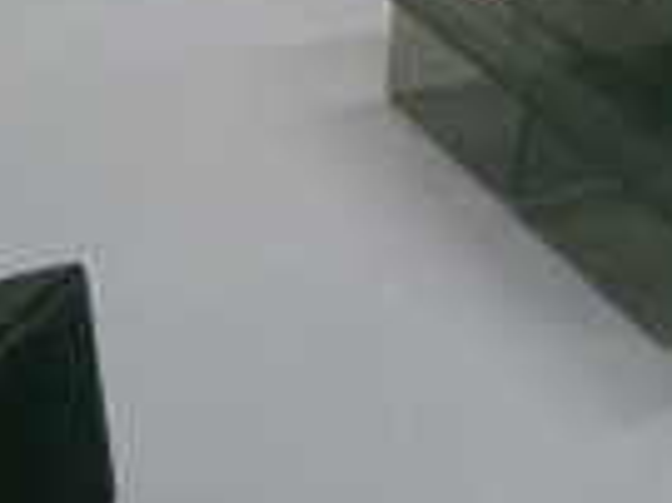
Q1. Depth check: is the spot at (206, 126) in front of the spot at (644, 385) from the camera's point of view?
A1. no

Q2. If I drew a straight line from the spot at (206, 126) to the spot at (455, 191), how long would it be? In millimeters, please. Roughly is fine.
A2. roughly 69 mm

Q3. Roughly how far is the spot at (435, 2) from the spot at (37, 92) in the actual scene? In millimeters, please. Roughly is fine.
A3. roughly 109 mm

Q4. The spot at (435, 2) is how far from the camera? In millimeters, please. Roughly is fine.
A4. roughly 282 mm

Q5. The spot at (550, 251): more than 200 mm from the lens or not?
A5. yes

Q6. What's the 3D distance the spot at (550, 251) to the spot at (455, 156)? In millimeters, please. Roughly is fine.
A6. roughly 45 mm

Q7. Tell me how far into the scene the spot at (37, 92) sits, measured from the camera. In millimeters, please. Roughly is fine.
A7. roughly 305 mm

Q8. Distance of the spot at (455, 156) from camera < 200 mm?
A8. no

